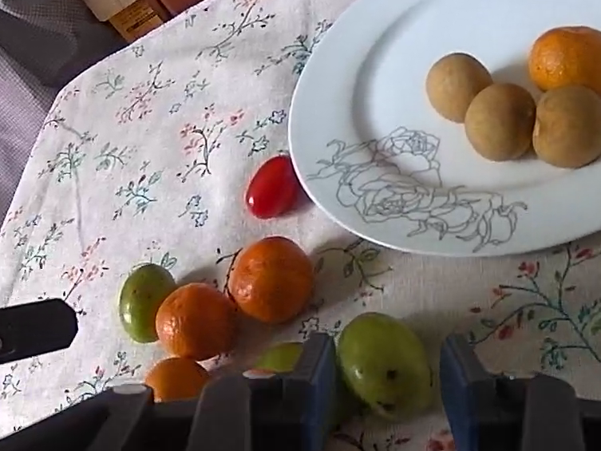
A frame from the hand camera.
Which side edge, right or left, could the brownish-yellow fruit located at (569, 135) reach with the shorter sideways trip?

right

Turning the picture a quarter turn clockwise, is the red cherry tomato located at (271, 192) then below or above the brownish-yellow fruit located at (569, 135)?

above

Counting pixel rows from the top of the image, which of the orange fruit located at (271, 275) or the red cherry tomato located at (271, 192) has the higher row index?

the orange fruit

